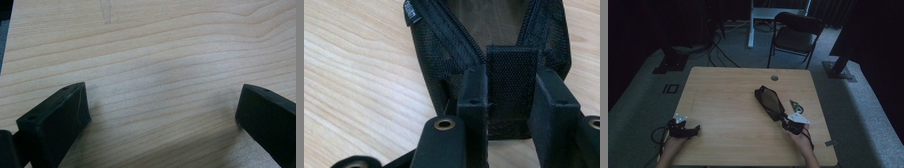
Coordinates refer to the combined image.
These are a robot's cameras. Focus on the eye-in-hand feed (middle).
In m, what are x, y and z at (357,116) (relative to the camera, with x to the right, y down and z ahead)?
(-0.060, 0.021, 0.170)

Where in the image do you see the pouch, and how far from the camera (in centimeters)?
(492,12), 23.6 centimeters

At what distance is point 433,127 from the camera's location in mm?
72

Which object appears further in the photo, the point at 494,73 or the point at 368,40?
the point at 368,40

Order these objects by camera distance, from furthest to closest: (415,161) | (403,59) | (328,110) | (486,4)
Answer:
1. (486,4)
2. (403,59)
3. (328,110)
4. (415,161)

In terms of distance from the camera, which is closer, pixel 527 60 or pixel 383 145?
pixel 527 60

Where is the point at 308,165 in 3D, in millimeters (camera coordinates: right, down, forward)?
(-79, 45, 151)

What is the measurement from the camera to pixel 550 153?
7.6 centimetres

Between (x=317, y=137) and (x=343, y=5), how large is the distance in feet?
0.51

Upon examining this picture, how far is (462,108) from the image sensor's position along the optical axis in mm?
74

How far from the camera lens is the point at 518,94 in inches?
3.57

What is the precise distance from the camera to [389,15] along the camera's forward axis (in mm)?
247

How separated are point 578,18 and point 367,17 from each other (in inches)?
8.10

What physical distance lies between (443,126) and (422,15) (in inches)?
2.89

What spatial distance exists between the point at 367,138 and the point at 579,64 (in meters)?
0.16

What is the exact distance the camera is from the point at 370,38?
0.23m

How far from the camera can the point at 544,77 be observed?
8.6cm

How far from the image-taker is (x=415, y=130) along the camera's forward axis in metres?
0.16
